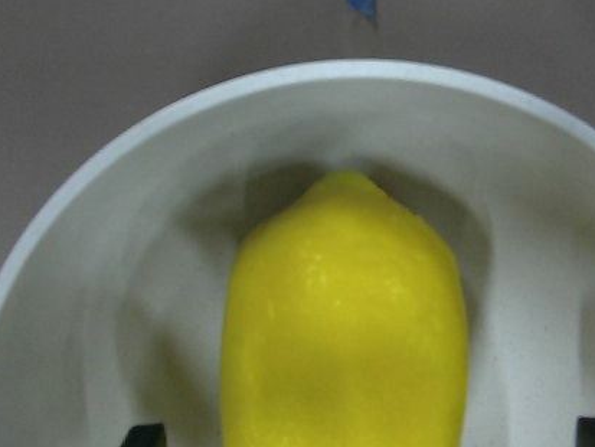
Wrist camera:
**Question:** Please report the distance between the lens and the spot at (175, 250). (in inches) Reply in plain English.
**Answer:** Along the camera's viewing axis, the spot at (175, 250) is 7 in out.

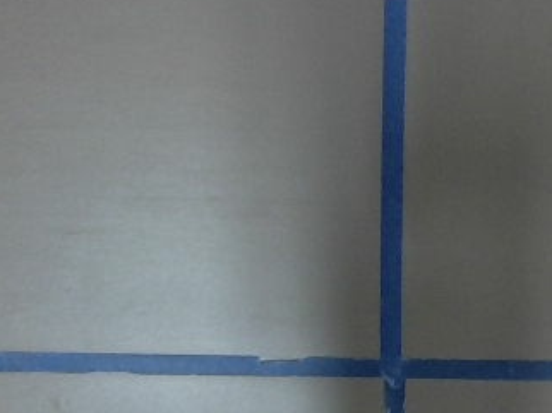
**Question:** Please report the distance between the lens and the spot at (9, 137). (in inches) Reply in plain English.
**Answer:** Along the camera's viewing axis, the spot at (9, 137) is 14 in out.

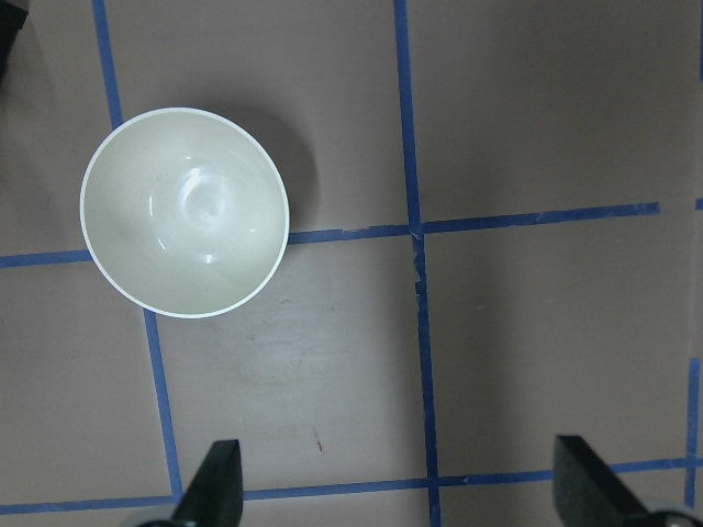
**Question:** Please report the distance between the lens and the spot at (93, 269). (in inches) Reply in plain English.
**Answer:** Along the camera's viewing axis, the spot at (93, 269) is 18 in out.

